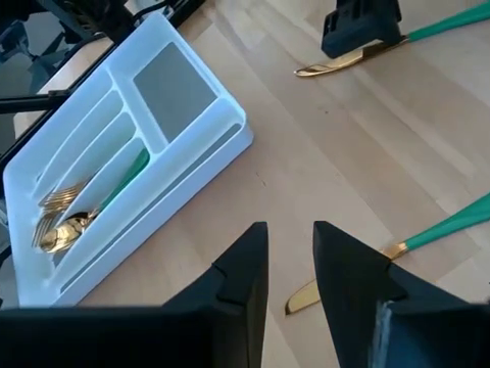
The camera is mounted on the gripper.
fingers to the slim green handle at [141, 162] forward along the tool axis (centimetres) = 33
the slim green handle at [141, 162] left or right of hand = left
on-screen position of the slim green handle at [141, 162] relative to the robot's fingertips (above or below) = above
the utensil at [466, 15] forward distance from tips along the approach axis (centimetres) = 28
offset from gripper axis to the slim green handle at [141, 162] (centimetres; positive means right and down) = [-17, 8]
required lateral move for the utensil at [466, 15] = right
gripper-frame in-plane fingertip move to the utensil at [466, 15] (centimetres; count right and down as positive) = [20, -10]
